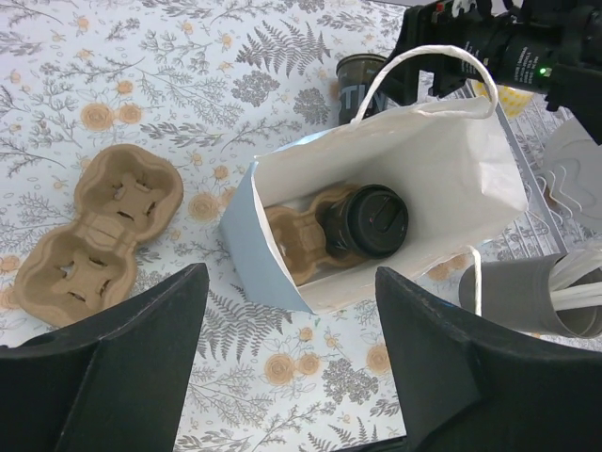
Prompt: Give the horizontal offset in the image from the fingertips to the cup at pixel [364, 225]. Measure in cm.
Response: Right: 8 centimetres

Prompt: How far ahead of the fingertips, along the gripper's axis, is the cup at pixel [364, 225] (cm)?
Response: 19 centimetres

